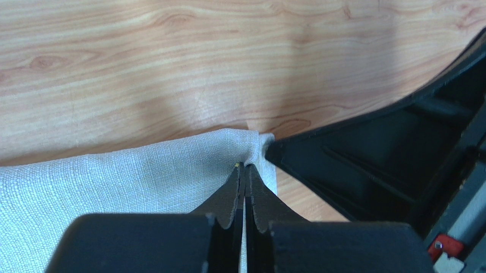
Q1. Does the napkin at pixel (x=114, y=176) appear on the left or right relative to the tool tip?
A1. Left.

